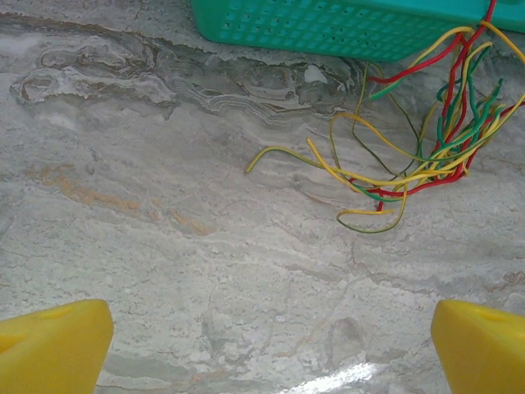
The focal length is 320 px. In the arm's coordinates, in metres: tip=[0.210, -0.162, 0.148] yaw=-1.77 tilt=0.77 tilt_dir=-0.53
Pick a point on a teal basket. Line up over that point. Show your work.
Teal basket: at (378, 30)
Spot straight below the gripper: (210, 301)
Offset right in the image ≈ 0.107 m
Offset up in the image ≈ 0.193 m
Image right, in the arm's axes = (cos(yaw), sin(yaw)) = (cos(-1.77), sin(-1.77)) = (-0.198, -0.980)
Image up, in the arm's axes = (-sin(yaw), cos(yaw)) = (0.980, -0.198)
Move = offset right × image right + offset up × image up = 0.107 × (-0.198, -0.980) + 0.193 × (0.980, -0.198) = (0.168, -0.143) m
New position = tip + move = (0.210, -0.162) + (0.168, -0.143) = (0.378, -0.305) m
Distance to move = √(0.168² + (-0.143)²) = 0.221 m
Lined up before the move (within 0.02 m)? 0.221 ≥ 0.02, so no
